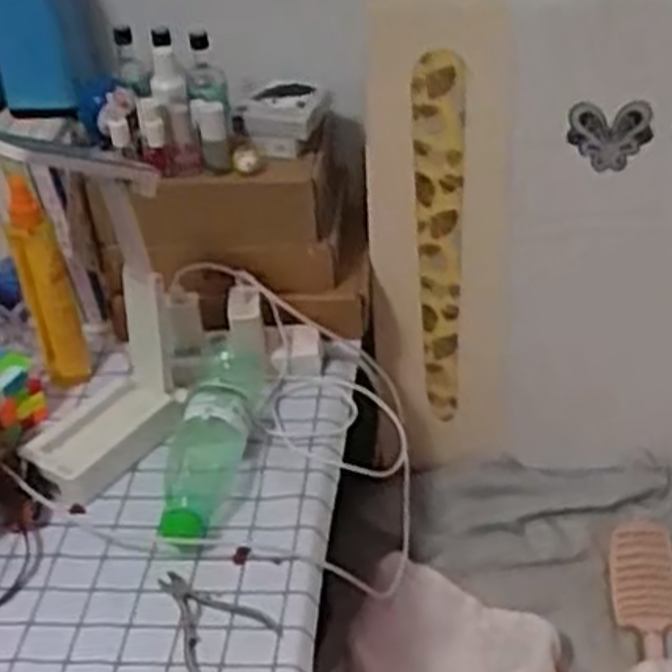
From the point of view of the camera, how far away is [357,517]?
1.228 m

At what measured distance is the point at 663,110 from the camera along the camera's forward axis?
1.011 metres

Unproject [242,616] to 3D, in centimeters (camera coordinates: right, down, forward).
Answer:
(-7.1, 21.3, 83.0)

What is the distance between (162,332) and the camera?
1.009 meters

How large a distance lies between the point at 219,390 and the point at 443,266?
29.7 cm

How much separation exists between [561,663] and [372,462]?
0.275m

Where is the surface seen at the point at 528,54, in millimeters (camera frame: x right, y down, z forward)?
(172, -252, 963)

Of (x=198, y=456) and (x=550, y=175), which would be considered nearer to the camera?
(x=198, y=456)

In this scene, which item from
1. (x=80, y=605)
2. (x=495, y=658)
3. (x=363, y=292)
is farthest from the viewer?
(x=363, y=292)

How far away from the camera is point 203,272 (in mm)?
1034

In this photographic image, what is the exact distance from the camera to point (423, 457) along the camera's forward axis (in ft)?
4.213

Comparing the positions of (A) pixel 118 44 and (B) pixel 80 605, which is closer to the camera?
(B) pixel 80 605

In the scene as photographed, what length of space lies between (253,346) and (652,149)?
16.96 inches

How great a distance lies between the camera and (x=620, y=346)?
1237mm

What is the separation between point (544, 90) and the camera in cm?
99.6

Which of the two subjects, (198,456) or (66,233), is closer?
(198,456)

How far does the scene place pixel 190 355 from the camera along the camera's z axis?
1.054 meters

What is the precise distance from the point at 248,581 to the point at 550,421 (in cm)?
55.3

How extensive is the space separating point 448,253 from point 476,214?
2.03 inches

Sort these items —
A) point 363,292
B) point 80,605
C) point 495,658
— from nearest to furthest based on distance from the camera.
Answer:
point 80,605 → point 495,658 → point 363,292

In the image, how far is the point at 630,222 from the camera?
1.111m

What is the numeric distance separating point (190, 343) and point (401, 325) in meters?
0.231

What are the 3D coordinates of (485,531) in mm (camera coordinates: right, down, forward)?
(161, 210, 1156)
